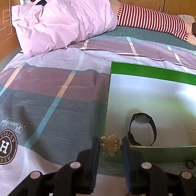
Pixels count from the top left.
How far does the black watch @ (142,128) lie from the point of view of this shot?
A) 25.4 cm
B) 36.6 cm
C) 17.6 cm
A) 25.4 cm
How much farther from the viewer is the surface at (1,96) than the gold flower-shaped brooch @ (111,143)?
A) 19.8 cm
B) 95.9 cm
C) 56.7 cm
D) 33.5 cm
A) 19.8 cm
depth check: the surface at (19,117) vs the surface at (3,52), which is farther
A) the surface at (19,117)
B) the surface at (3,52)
B) the surface at (3,52)
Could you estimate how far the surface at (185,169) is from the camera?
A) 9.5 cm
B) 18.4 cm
B) 18.4 cm
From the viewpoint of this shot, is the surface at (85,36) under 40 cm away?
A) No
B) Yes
A) No
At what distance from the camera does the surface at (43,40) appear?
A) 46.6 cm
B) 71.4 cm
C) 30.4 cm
A) 46.6 cm
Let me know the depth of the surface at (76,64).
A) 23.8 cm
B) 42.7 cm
B) 42.7 cm
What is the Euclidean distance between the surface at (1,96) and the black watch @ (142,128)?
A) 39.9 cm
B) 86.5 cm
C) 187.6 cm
A) 39.9 cm
